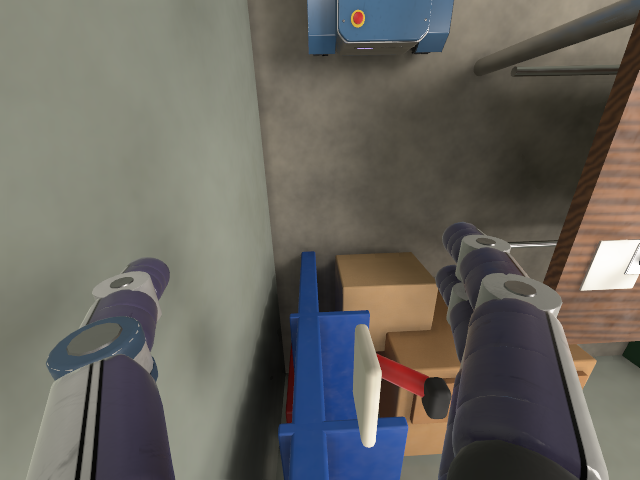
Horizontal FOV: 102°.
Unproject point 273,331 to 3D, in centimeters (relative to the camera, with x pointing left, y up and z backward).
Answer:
(24.8, -48.8, -138.2)

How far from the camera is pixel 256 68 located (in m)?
1.14

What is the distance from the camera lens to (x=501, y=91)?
1215 mm

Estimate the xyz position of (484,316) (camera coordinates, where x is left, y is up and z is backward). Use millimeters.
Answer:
(-40, -19, -64)

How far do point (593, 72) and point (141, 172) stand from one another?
5.241 feet

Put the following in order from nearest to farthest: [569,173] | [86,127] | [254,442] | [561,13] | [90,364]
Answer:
[90,364], [86,127], [254,442], [561,13], [569,173]

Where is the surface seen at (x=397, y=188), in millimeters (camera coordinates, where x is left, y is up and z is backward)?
(-410, 272, -1370)

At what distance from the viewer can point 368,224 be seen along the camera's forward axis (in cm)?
144.1

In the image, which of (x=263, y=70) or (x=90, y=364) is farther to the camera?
(x=263, y=70)

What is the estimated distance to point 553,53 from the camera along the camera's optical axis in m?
1.17

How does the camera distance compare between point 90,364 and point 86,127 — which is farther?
point 86,127

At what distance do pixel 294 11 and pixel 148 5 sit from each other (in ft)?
3.04

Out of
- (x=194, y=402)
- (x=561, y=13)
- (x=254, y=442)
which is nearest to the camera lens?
(x=194, y=402)

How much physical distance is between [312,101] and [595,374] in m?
2.54

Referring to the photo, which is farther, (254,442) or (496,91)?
(496,91)

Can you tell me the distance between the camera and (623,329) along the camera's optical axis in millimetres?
851

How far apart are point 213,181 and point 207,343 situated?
0.36m

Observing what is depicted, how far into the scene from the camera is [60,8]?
0.790 ft

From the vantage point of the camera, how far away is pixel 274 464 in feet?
4.13

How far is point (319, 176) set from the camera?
1.33m

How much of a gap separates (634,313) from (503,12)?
125.1 cm

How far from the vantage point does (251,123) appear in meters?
1.04

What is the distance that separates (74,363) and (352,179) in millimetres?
1343
